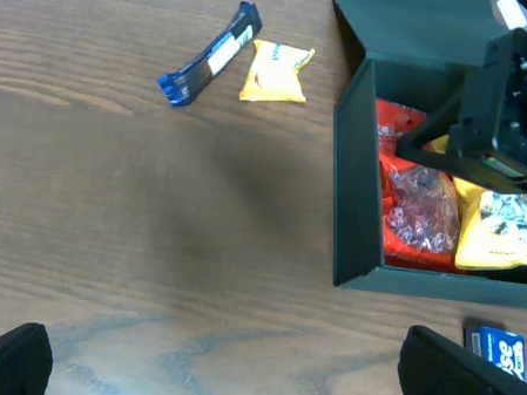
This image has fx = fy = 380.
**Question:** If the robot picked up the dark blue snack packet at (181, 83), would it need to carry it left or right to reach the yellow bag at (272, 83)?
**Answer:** right

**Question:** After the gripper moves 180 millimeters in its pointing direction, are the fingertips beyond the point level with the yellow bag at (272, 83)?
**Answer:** No

